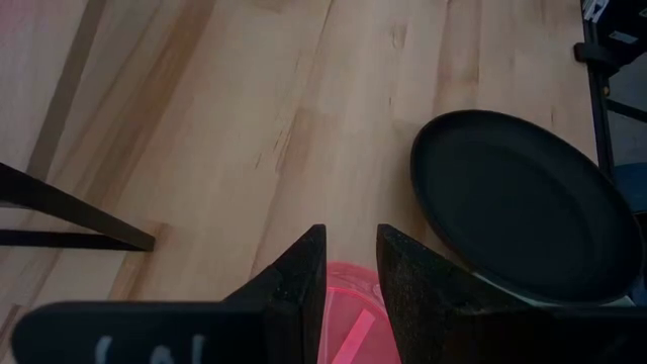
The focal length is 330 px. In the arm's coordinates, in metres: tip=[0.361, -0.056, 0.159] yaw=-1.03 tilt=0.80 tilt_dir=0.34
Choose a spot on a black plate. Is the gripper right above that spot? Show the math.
Black plate: pixel (524, 207)
Spot straight below the gripper: (297, 295)
Error right in the image ≈ 0.201 m
Error up in the image ≈ 0.076 m
Image right, in the arm's axes = (cos(yaw), sin(yaw)) = (cos(-1.03), sin(-1.03)) = (0.515, -0.857)
Image up, in the arm's axes = (-sin(yaw), cos(yaw)) = (0.857, 0.515)
Move = error right × image right + error up × image up = 0.201 × (0.515, -0.857) + 0.076 × (0.857, 0.515) = (0.169, -0.133) m
New position = tip + move = (0.361, -0.056) + (0.169, -0.133) = (0.530, -0.189) m
Length of the move = √(0.169² + (-0.133)²) = 0.215 m
Lined up (within 0.02 m)? 0.215 ≥ 0.02, so no
